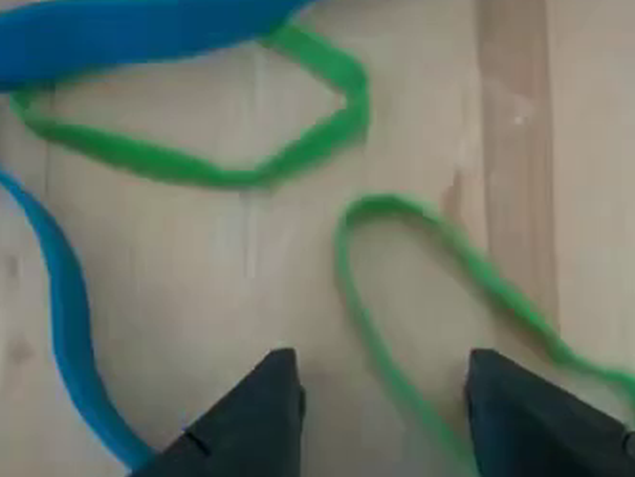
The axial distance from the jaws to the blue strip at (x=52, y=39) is 2.2 cm.
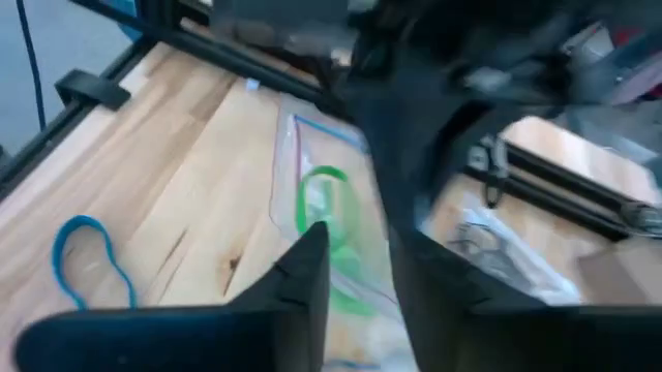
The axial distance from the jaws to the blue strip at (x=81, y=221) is 13.9 cm.
